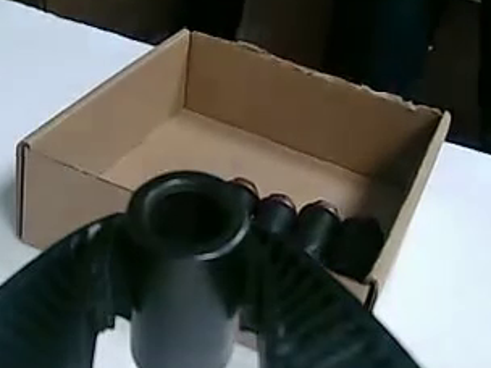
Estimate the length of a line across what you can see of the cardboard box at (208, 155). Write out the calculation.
Actual span ≈ 16.2 cm
Edges: (41, 128), (422, 190)
Apparent span = √((422 - 41)² + (190 - 128)²) = 386 px
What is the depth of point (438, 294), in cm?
33.2
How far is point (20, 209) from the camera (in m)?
0.31
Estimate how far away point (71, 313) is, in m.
0.11
